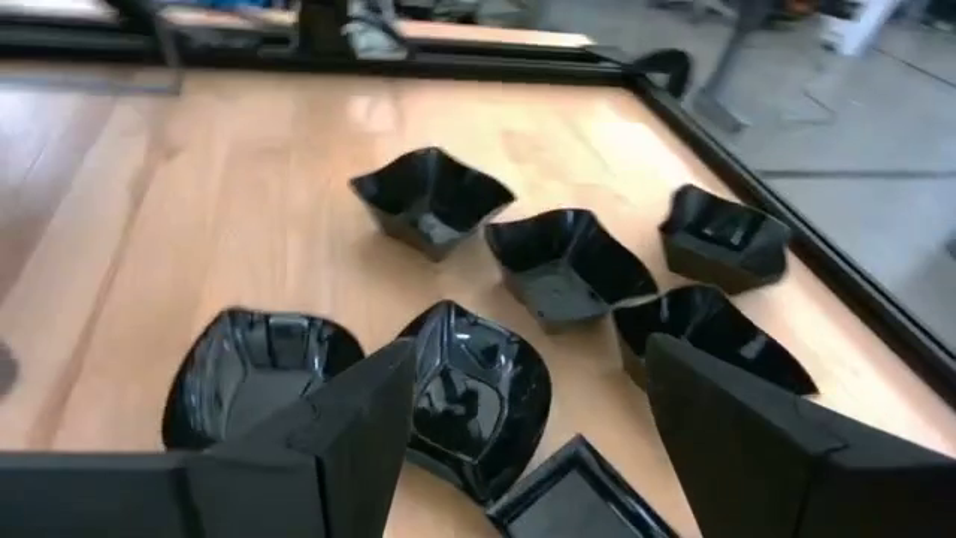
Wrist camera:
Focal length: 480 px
Q: What is the up/down distance the TCP must travel in the tool frame to align with the small black plate at (x=572, y=501)? Measure in meters.
A: Estimate: 0.117 m down.
Q: What's the remaining forward stroke to the small black plate at (x=572, y=501)? Measure in meters.
A: Close to 0.071 m.
Q: If the gripper were to line up with the square black dish at (x=429, y=196), would it shift left or right?
A: Confirmed: left.
